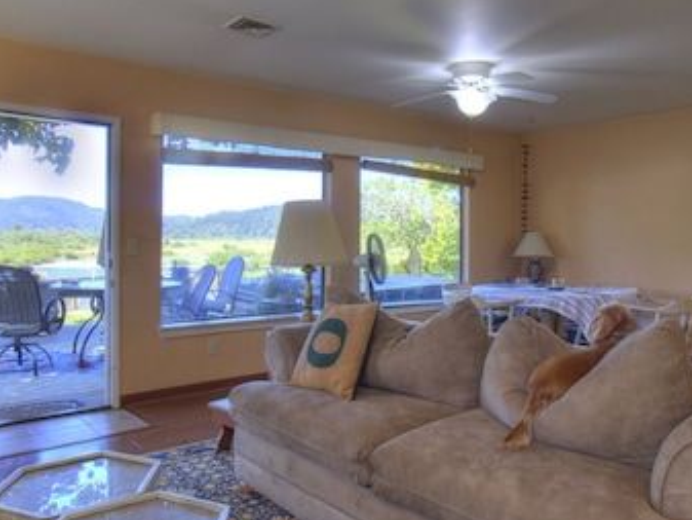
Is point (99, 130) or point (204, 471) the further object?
point (99, 130)

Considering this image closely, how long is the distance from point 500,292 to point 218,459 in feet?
8.61

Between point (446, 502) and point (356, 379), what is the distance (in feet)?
3.26

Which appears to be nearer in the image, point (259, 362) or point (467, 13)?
point (467, 13)

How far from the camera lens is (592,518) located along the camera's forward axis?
4.77 ft

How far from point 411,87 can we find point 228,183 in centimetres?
168

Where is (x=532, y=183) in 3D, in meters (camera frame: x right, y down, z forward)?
(2.15, -0.87, 6.90)

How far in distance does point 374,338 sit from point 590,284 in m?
4.23

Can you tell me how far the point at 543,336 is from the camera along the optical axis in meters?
2.27

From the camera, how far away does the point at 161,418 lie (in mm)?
4071

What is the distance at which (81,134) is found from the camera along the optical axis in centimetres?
505

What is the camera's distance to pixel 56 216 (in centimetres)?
558

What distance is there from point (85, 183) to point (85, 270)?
47.1 inches

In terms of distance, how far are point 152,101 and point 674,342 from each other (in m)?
3.88

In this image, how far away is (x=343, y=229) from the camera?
553 cm

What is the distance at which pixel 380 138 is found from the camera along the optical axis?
5.76 meters

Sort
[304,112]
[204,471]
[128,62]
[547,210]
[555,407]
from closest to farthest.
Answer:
1. [555,407]
2. [204,471]
3. [128,62]
4. [304,112]
5. [547,210]

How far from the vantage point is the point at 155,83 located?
4.51 metres

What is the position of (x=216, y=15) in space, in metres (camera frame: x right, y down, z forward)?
(-0.71, -1.35, 3.42)

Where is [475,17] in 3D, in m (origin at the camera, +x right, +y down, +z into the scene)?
(0.71, -1.32, 3.30)

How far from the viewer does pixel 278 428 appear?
8.19ft

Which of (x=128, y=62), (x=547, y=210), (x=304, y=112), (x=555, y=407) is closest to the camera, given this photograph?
(x=555, y=407)

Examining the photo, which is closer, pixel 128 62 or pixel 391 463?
pixel 391 463
